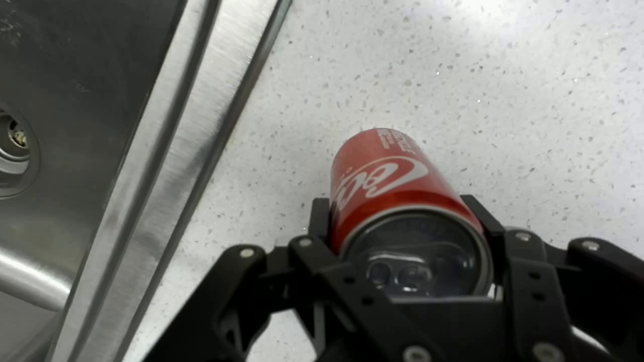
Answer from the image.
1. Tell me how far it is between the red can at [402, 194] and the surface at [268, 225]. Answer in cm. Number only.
13.1
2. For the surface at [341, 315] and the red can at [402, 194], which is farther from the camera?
red can at [402, 194]
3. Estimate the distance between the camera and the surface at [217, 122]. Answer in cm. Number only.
21.1
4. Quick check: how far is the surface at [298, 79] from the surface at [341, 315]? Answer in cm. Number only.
15.3
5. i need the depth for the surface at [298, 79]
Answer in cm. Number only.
20.9
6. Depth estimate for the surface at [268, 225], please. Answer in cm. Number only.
24.3
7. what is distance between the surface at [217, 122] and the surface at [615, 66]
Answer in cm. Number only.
22.4
